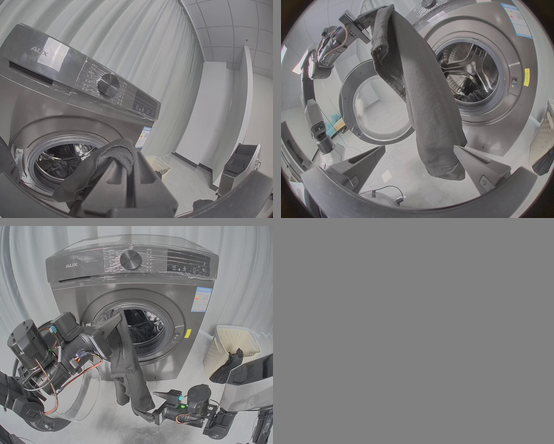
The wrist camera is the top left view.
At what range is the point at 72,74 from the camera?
0.547ft

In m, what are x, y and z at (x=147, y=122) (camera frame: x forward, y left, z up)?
(0.405, -0.050, -0.062)

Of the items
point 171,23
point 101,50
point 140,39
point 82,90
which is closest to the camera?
point 82,90

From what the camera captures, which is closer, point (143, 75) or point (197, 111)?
point (143, 75)

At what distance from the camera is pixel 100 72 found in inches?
8.41

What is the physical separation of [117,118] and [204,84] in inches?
111.90

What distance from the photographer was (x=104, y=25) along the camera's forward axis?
501mm

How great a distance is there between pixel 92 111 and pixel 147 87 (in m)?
0.821

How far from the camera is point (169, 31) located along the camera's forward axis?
98.0 cm

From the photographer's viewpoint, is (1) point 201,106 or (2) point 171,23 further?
(1) point 201,106

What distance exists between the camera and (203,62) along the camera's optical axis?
2.280 meters

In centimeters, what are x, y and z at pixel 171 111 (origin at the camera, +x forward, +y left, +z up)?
(145.4, -57.7, -4.0)

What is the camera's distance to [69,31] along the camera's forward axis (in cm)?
37.4

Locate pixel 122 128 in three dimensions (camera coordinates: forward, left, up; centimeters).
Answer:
(31.9, 4.9, -6.9)

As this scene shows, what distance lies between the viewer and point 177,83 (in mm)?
1354

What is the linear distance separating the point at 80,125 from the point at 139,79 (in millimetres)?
761

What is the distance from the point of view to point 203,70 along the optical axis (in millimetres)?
2269

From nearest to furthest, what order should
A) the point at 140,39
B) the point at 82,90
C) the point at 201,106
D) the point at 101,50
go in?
the point at 82,90
the point at 101,50
the point at 140,39
the point at 201,106

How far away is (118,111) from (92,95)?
0.326 feet

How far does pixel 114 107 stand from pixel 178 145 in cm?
251.0

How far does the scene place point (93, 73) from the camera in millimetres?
201

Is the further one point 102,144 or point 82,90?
point 102,144

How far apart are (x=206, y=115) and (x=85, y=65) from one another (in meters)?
2.695
